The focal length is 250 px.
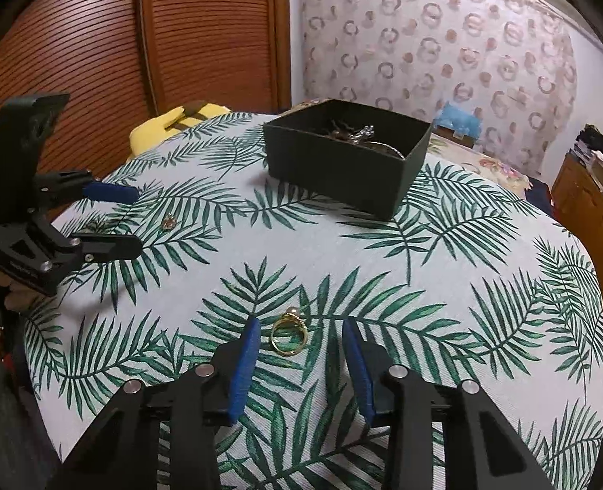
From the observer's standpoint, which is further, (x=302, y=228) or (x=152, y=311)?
(x=302, y=228)

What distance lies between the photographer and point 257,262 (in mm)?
167

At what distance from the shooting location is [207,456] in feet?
0.13

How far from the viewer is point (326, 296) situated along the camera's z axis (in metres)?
0.15

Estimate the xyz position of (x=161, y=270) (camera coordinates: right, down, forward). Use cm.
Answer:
(-10.5, 1.8, 16.5)

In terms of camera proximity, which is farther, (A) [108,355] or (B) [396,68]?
(B) [396,68]

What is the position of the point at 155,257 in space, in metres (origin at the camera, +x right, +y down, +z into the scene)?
(-0.116, 0.008, 0.174)

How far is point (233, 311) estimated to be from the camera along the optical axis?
5.57 inches

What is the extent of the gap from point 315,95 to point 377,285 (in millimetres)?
2363

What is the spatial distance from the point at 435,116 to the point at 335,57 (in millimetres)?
965

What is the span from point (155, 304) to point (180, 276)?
1.07 inches

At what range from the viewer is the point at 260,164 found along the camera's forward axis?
266 millimetres

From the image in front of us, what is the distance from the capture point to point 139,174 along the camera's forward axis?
28.3cm

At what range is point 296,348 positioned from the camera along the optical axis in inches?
4.92

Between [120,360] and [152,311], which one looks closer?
[120,360]

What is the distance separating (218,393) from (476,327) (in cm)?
15.2

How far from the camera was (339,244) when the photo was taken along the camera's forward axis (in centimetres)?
17.7
